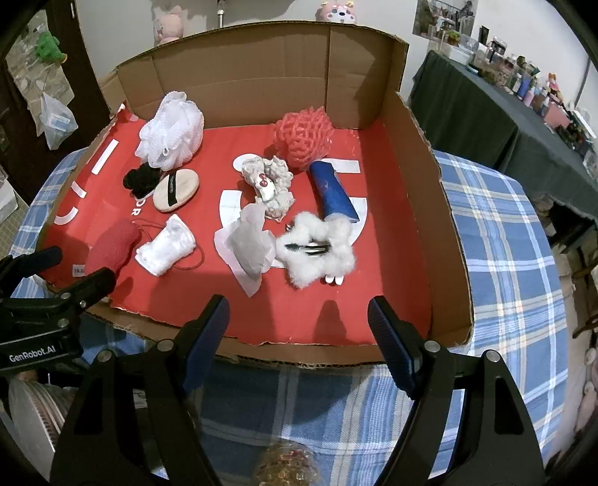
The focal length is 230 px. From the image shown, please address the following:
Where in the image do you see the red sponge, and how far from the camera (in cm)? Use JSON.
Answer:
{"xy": [112, 249], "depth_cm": 15.7}

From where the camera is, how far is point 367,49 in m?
0.172

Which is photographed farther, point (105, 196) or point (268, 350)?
point (105, 196)

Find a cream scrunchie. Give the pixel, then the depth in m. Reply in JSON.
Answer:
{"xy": [271, 183], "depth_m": 0.179}

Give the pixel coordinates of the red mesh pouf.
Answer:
(304, 135)

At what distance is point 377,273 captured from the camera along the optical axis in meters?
0.172

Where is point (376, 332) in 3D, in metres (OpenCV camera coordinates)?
(0.037, 0.044, 0.098)

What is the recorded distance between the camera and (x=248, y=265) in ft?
0.536

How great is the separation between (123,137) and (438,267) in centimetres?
37.6

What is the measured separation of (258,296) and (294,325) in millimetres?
34

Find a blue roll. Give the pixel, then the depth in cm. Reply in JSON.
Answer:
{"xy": [333, 191], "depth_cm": 19.4}

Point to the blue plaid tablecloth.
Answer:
(501,239)

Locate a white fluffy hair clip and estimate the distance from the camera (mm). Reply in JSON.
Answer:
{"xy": [320, 251], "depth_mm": 169}

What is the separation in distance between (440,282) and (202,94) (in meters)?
0.314

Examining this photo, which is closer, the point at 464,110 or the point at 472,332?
the point at 472,332

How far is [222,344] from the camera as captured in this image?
4.94 inches

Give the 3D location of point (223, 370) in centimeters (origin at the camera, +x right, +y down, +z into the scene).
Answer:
(-5.0, 9.0, 13.3)

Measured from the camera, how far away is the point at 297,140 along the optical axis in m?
0.190

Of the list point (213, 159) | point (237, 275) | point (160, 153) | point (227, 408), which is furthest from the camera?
point (213, 159)

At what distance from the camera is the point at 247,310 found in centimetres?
15.7

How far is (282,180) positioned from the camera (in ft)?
0.629

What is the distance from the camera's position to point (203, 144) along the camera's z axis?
0.258m

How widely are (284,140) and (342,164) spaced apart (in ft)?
0.243
